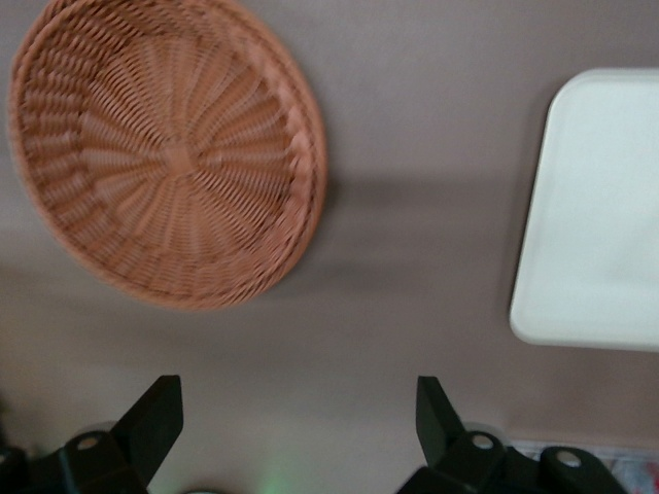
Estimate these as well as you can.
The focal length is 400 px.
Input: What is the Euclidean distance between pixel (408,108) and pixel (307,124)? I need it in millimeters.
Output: About 101 mm, straight-line.
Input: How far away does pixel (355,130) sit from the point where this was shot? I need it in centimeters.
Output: Maybe 38.1 cm.
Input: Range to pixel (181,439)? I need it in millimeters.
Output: I'd estimate 558 mm.
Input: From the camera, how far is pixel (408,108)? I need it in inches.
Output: Somewhere near 14.5 in.
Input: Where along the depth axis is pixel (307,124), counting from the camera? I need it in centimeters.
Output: Approximately 33.4 cm.
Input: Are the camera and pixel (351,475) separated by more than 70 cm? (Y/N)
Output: N
